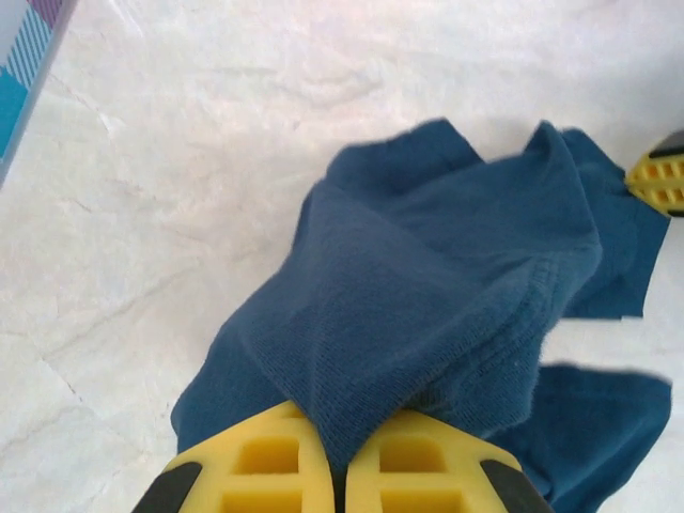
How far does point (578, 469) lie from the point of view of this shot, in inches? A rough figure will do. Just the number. 10
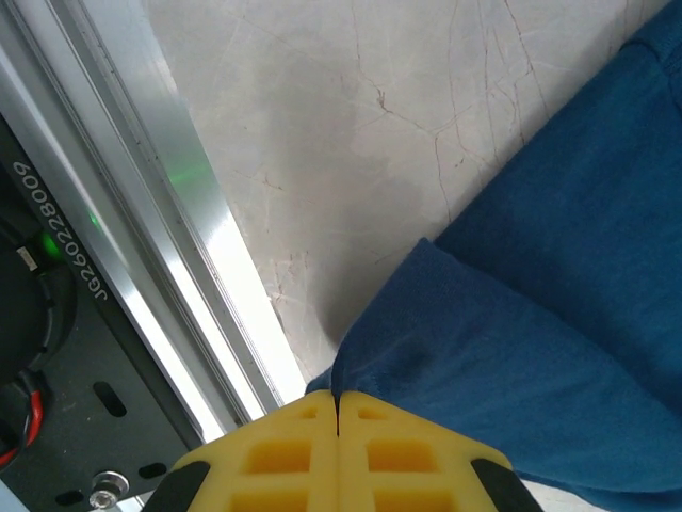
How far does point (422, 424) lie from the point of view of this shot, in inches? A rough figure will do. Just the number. 3
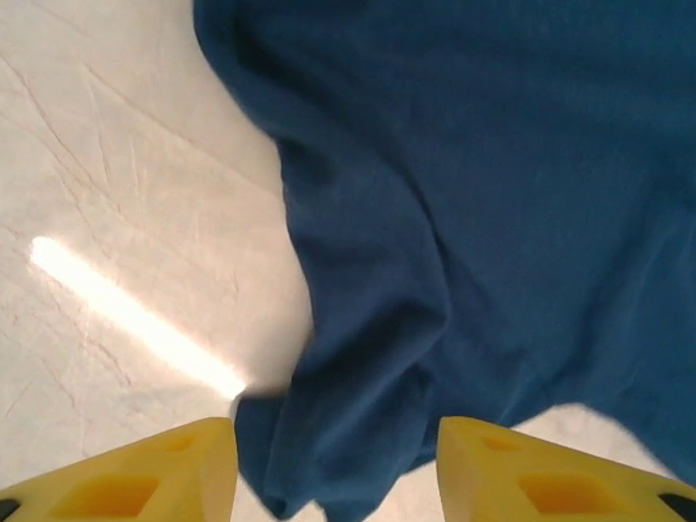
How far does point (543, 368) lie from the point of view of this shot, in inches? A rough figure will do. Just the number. 10
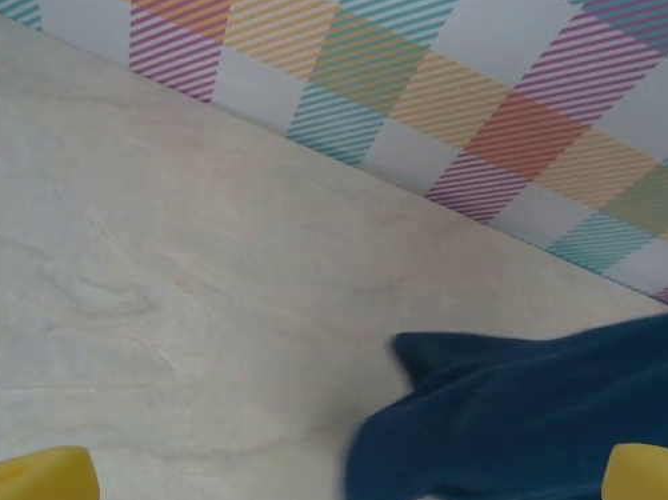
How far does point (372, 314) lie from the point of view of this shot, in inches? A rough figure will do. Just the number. 20
